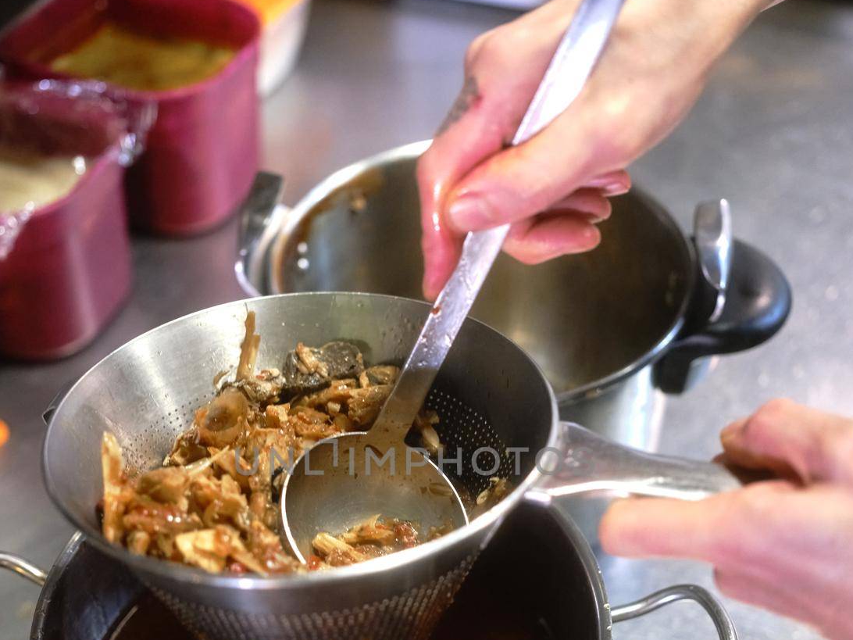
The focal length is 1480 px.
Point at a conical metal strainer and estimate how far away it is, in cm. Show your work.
Pixel: (378, 594)
Edges: (48, 484), (733, 484)
Size in the image = 733 - 48 = 685 px
Actual size ≈ 30.8 cm
Depth = focal length · actual size / size in the image = 1480 · 30.8 / 685 = 66.5 cm
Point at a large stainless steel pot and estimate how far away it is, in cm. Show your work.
Pixel: (540, 306)
Edges: (244, 219), (769, 336)
Size in the image = √((769 - 244)² + (336 - 219)²) = 538 px
Actual size ≈ 31.6 cm
Depth = focal length · actual size / size in the image = 1480 · 31.6 / 538 = 86.9 cm
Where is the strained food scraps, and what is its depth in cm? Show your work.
Pixel: (255, 466)
Edges: (112, 541), (397, 376)
Size in the image = √((397 - 112)² + (541 - 376)²) = 329 px
Actual size ≈ 15.5 cm
Depth = focal length · actual size / size in the image = 1480 · 15.5 / 329 = 69.7 cm
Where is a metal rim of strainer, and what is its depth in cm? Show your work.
Pixel: (298, 576)
Edges: (55, 505), (553, 445)
Size in the image = √((553 - 55)² + (505 - 445)²) = 502 px
Actual size ≈ 20.1 cm
Depth = focal length · actual size / size in the image = 1480 · 20.1 / 502 = 59.3 cm
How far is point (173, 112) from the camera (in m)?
0.977
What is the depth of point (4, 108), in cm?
97.7
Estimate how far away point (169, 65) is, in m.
1.064
